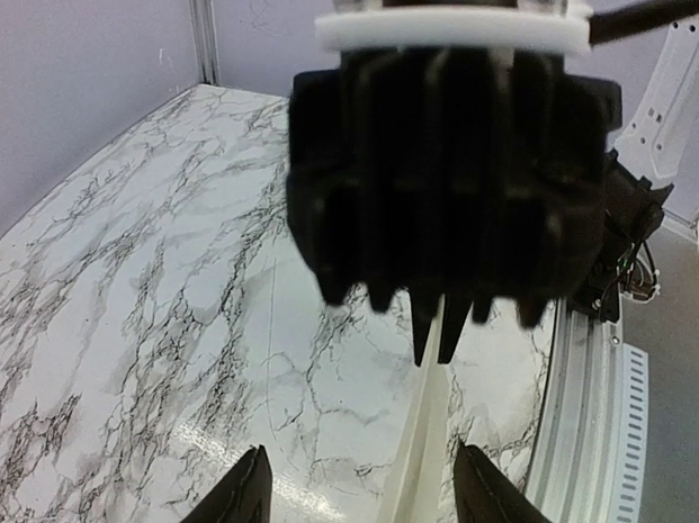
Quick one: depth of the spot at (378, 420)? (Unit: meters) 0.287m.
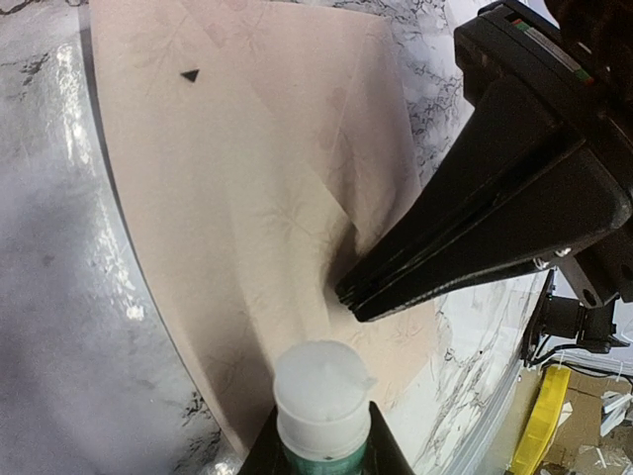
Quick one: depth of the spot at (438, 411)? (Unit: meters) 0.183m.
